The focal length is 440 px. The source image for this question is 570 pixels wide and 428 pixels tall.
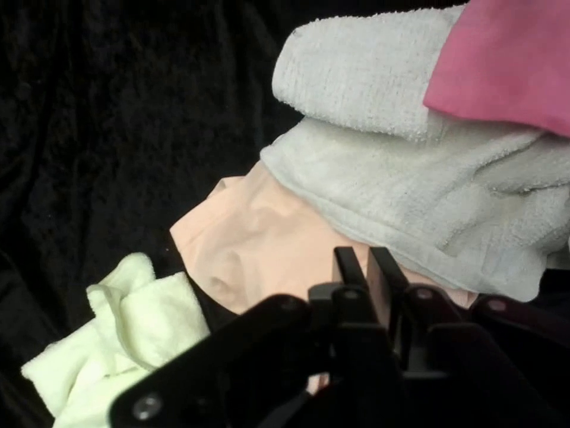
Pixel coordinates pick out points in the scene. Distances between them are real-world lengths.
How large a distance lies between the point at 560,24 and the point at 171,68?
1.011ft

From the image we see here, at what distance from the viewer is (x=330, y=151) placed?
0.33m

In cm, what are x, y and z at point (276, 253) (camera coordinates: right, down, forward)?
(-0.6, 2.8, 30.7)

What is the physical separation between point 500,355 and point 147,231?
0.35m

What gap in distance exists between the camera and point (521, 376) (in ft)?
0.29

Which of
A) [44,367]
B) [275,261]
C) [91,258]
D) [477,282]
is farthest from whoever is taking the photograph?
[91,258]

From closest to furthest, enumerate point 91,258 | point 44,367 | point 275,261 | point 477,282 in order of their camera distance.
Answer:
point 477,282, point 275,261, point 44,367, point 91,258

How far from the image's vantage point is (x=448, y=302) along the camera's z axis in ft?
0.41

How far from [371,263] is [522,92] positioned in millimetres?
154

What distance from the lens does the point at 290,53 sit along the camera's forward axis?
0.32 m

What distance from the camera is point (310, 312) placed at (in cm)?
12.7

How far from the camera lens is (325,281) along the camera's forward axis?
29.9cm

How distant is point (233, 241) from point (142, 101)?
178mm

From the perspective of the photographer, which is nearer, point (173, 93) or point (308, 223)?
point (308, 223)

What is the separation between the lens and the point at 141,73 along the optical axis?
0.41 m

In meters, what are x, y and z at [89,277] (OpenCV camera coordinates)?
(-0.182, 0.060, 0.405)

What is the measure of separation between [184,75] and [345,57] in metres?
0.17

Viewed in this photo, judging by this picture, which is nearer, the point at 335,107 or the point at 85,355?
the point at 335,107

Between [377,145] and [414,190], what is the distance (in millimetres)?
49

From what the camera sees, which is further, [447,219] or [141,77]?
[141,77]

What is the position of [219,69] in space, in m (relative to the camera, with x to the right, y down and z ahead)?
(-0.060, -0.132, 0.399)

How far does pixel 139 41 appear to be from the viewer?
1.369 feet

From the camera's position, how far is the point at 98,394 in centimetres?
35.6
